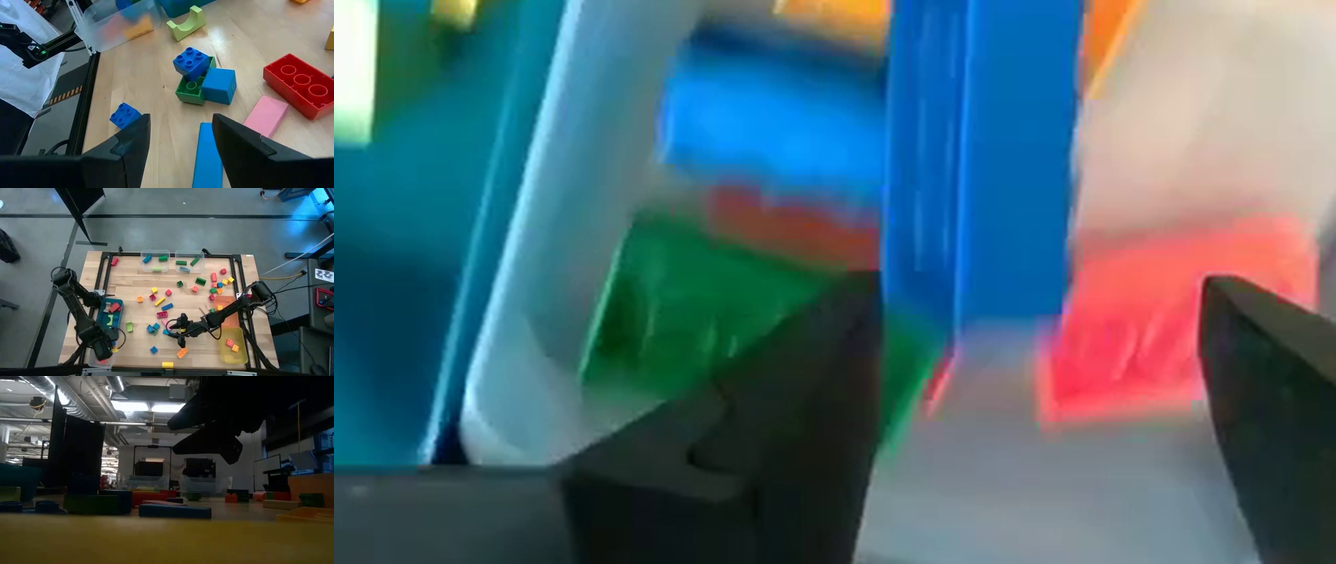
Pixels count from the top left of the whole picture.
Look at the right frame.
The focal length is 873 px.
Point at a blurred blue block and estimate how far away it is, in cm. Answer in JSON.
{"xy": [983, 129], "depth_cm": 12.6}
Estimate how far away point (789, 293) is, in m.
0.16
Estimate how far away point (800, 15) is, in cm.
18.5
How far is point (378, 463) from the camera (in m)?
0.15
